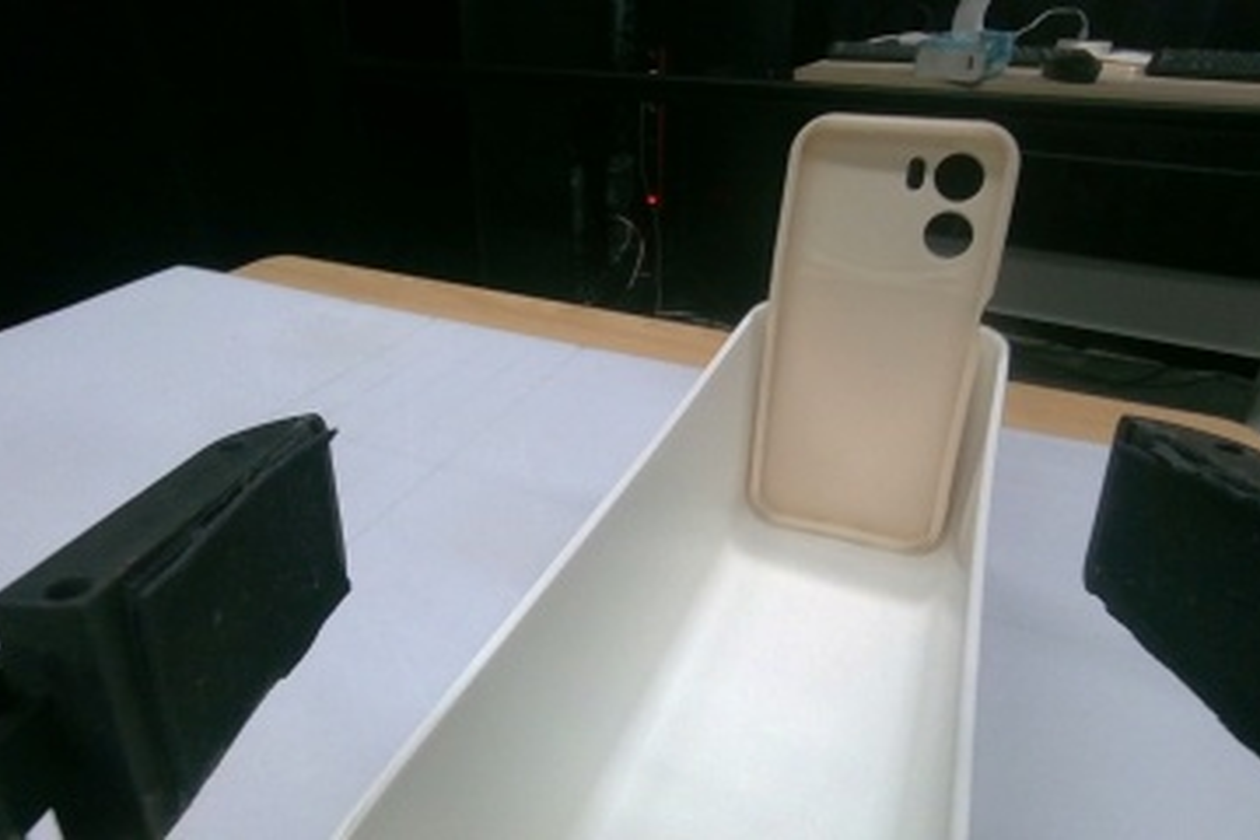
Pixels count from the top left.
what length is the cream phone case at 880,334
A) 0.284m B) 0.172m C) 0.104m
B)
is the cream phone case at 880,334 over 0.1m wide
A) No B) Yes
A)
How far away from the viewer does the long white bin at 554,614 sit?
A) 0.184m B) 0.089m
A)
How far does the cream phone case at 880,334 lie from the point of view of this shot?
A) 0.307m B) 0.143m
A)
